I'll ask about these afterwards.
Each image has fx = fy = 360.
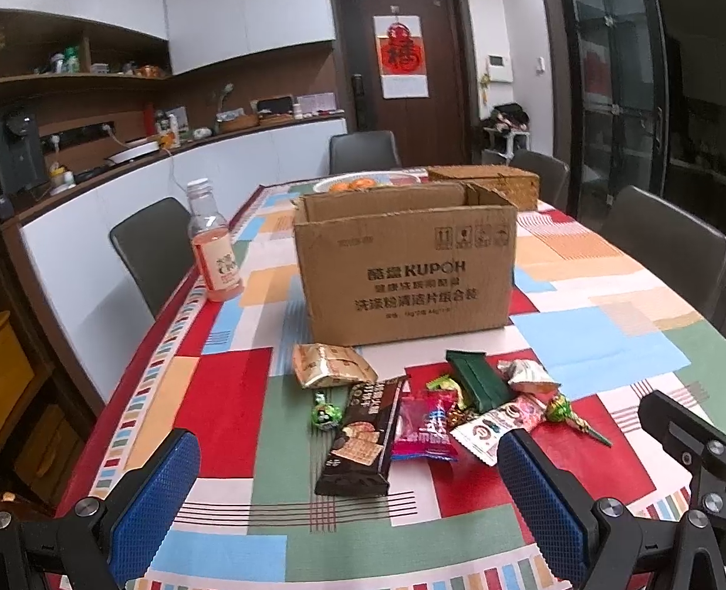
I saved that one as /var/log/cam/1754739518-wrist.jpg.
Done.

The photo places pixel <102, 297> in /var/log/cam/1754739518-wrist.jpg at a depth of 96 centimetres.
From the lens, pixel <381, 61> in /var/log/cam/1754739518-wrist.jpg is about 224 centimetres away.
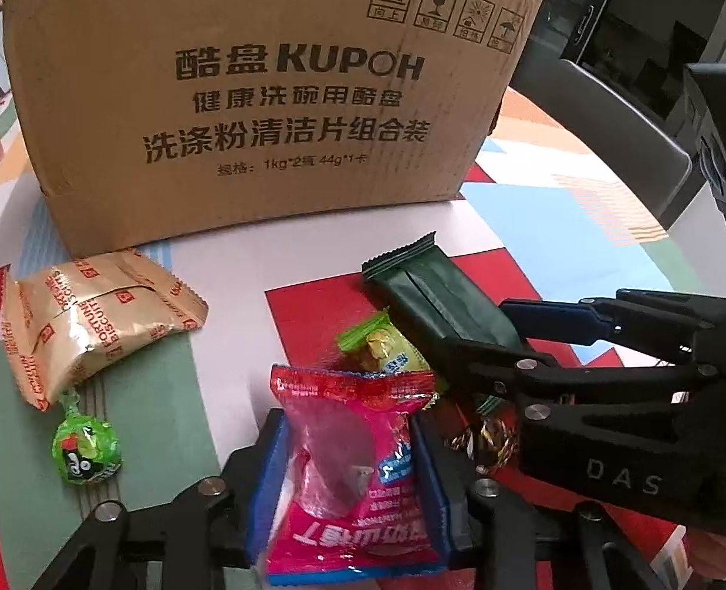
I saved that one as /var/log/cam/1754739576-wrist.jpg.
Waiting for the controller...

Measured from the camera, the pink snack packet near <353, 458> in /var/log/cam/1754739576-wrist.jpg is 10 centimetres away.
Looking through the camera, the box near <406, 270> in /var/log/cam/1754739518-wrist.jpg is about 37 centimetres away.
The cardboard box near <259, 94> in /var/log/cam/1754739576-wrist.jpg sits 12 centimetres from the camera.
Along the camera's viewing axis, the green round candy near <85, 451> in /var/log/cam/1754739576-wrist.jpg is 8 centimetres out.
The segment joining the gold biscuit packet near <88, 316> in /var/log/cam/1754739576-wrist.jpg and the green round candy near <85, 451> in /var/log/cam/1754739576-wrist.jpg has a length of 5 centimetres.
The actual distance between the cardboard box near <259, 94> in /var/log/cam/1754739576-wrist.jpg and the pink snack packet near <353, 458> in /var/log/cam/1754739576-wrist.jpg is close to 14 centimetres.
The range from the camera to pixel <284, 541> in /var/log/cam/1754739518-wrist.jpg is 21 centimetres.
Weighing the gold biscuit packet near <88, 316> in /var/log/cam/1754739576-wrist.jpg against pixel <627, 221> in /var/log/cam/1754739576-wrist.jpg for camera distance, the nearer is the gold biscuit packet near <88, 316> in /var/log/cam/1754739576-wrist.jpg.
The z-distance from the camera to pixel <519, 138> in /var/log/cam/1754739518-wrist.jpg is 215 centimetres.
